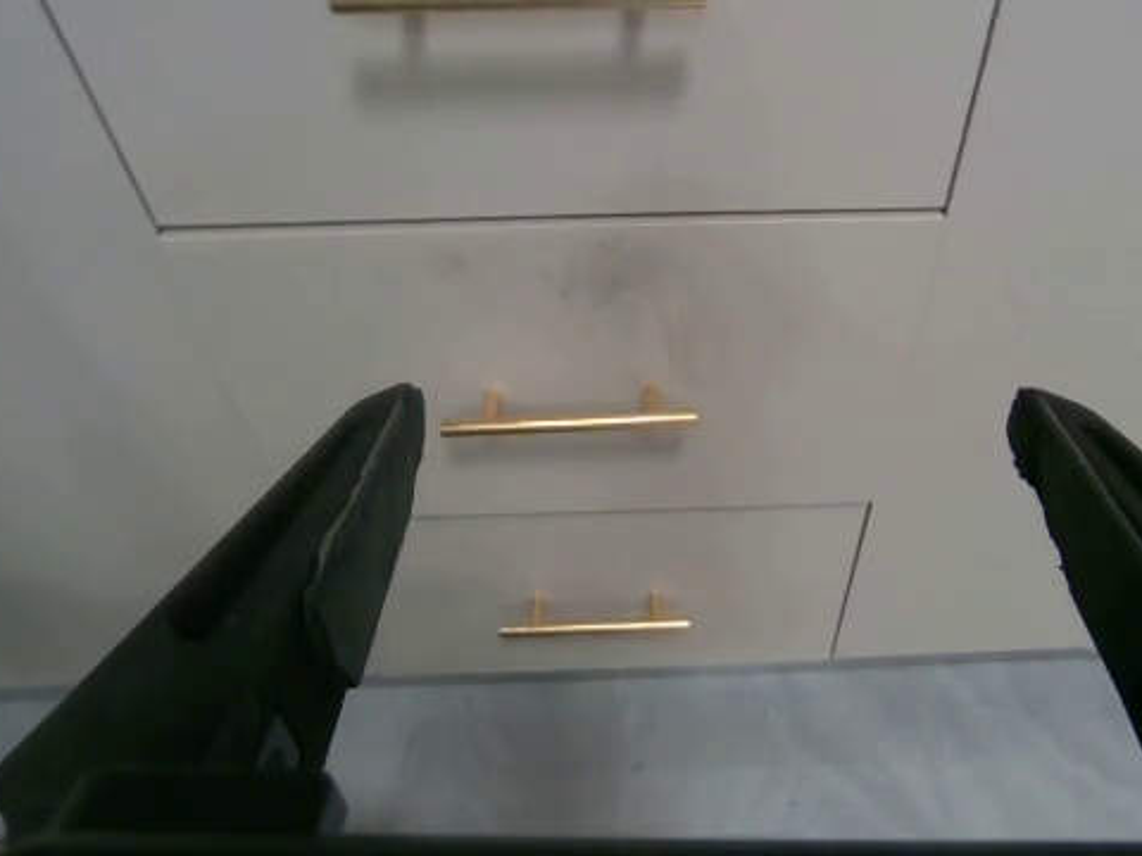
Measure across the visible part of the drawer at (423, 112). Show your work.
True span: about 37.1 cm
Opposite edges: (103, 112), (964, 112)
Span in pixels = 964 - 103 = 861 px
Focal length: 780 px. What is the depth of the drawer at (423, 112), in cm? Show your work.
Distance from the camera = focal length * true span / span in pixels = 780 * 37.1 / 861 = 33.6 cm
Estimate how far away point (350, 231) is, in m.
0.367
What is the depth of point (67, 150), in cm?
33.7
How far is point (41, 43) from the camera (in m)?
0.304
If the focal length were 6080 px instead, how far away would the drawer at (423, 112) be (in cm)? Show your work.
Distance from the camera = focal length * true span / span in pixels = 6080 * 37.1 / 861 = 262.0 cm
